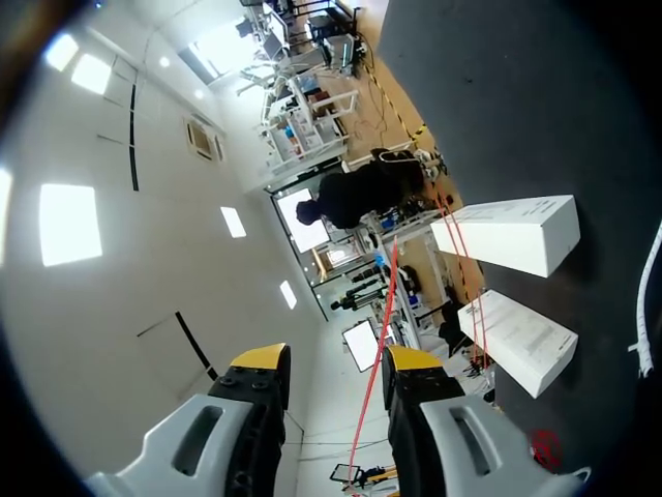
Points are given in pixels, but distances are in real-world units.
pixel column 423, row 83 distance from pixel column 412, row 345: 7.8 ft.
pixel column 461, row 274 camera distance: 6.8 ft.
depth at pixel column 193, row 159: 8.8 ft.
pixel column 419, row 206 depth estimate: 7.9 ft.
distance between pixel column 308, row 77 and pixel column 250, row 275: 14.6 ft.
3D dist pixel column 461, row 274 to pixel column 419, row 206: 3.1 ft.
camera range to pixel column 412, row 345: 7.1 ft.
